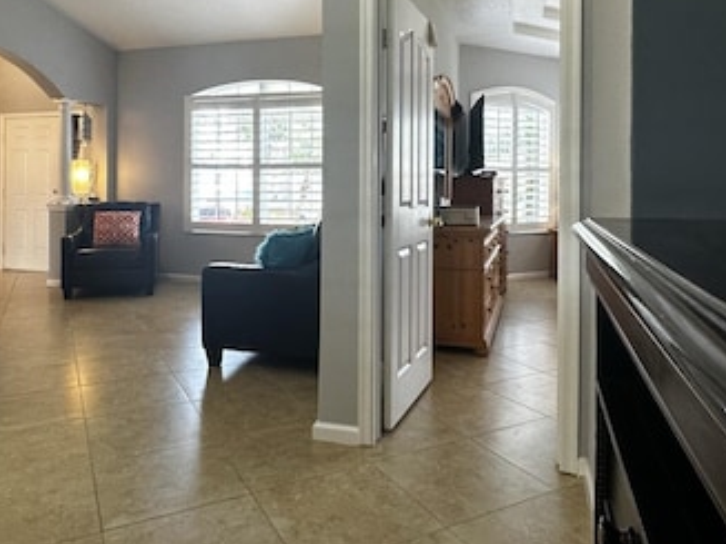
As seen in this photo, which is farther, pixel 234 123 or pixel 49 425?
pixel 234 123

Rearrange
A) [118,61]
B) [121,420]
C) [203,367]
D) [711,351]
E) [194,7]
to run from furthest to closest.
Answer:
[118,61], [194,7], [203,367], [121,420], [711,351]

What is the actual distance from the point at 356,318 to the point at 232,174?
17.4 ft

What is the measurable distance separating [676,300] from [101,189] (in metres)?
8.08

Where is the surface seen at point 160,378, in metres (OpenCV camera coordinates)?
(-1.18, 0.60, 4.05)

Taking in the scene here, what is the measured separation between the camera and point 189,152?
307 inches

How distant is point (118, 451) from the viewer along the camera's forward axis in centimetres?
295

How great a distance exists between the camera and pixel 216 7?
6649 mm

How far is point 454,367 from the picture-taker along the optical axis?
14.1ft

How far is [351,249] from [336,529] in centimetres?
108

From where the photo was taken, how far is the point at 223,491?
2.59 meters

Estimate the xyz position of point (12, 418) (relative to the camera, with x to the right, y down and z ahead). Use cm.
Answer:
(-167, 68, 332)

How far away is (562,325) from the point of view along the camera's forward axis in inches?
108

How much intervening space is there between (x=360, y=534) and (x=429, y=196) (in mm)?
1943

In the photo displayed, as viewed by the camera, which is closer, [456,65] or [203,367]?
[203,367]

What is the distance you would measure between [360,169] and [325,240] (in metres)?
0.34

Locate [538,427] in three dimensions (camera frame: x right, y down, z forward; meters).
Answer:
(0.81, 0.70, 3.28)

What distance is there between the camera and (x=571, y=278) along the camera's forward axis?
8.93 ft

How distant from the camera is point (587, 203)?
8.49 ft

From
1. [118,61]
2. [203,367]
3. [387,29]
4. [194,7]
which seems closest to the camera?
[387,29]

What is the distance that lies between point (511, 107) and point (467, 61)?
84cm

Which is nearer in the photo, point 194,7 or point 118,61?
point 194,7

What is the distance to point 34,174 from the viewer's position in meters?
8.55
